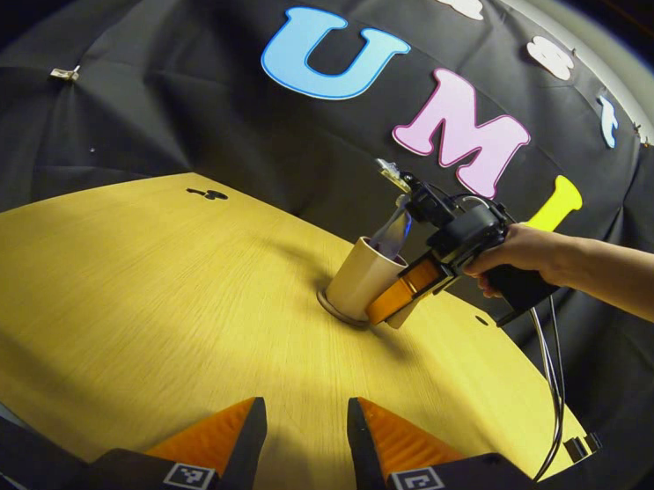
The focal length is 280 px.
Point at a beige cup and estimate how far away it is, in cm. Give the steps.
Position in the image: (367, 274)
Edge pixels: (340, 267), (380, 294)
Apparent span = sqrt((380 - 340)^2 + (294 - 267)^2) = 48 px
Real span ≈ 6.5 cm
Depth = focal length * real span / apparent span = 280 * 6.5 / 48 = 37.9 cm
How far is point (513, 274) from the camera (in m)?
0.240
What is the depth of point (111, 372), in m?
0.142
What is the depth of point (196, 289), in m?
0.277
